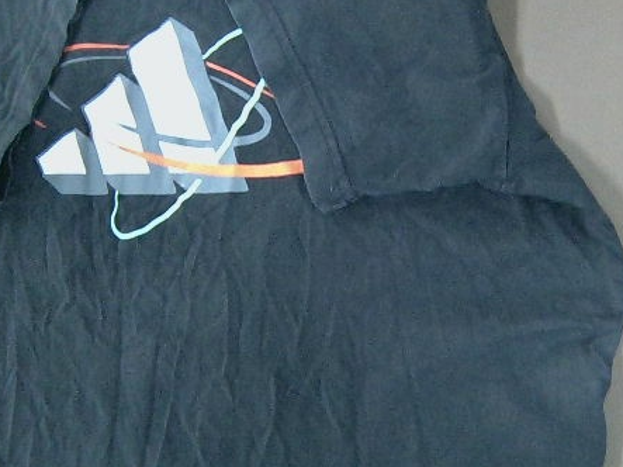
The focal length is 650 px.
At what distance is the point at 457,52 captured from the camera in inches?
14.29

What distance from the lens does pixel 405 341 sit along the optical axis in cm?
35.1

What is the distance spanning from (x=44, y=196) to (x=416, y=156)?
0.853 ft

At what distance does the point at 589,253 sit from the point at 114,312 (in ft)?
0.921

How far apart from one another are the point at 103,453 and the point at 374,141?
9.95 inches

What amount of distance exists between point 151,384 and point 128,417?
1.05 inches

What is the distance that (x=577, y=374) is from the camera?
32.3 centimetres

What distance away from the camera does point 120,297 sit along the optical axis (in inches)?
16.13

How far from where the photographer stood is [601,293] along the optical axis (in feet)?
1.064

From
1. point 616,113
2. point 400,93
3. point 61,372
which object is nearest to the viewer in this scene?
point 616,113

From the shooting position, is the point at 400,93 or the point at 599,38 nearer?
the point at 599,38

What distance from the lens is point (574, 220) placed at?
33.3 centimetres

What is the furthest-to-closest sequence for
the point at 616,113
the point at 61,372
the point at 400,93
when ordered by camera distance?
the point at 61,372 → the point at 400,93 → the point at 616,113

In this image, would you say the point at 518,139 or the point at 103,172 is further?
the point at 103,172

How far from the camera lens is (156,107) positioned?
1.478 ft

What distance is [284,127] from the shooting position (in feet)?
1.348

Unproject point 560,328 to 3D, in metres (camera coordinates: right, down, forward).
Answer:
(0.130, 0.049, 0.328)

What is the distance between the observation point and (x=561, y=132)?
0.342 meters

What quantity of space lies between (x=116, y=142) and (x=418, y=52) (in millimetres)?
215

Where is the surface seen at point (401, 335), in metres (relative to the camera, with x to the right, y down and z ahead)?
(0.049, 0.056, 0.352)

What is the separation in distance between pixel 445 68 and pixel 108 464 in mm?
311

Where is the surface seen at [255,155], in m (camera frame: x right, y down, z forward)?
(-0.035, -0.049, 0.417)

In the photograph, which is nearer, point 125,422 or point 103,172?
point 125,422
